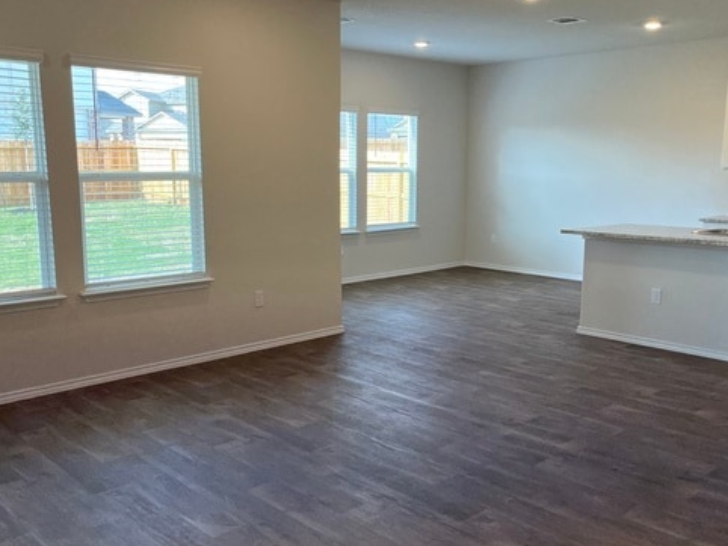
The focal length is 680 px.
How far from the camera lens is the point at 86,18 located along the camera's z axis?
161 inches

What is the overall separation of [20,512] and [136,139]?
2467 millimetres

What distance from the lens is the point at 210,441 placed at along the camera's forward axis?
11.5 ft

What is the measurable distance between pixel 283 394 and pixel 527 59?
593 centimetres

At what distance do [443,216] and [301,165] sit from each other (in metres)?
4.11

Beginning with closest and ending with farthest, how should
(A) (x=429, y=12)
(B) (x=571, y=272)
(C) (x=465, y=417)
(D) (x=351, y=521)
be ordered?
(D) (x=351, y=521), (C) (x=465, y=417), (A) (x=429, y=12), (B) (x=571, y=272)

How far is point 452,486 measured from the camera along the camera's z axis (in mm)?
3002

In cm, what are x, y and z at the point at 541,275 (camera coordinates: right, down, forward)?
(225, 3, 858)

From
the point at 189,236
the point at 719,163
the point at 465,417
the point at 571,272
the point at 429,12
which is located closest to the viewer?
the point at 465,417

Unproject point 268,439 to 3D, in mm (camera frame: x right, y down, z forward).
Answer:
(-494, 860, 3508)

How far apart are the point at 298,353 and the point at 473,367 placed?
4.28ft

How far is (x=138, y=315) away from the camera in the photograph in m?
4.53

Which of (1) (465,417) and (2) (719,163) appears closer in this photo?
(1) (465,417)

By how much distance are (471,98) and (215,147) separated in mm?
5222

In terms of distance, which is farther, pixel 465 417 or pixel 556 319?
pixel 556 319

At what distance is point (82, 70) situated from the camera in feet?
13.5

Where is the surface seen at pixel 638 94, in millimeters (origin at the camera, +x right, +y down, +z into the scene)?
(3018, -1970, 7427)

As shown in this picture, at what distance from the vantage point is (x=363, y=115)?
7.85 m

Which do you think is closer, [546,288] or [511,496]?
[511,496]

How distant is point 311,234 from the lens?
5.41 metres

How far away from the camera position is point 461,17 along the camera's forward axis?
227 inches

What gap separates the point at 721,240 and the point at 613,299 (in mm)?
994

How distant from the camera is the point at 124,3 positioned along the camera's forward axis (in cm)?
423
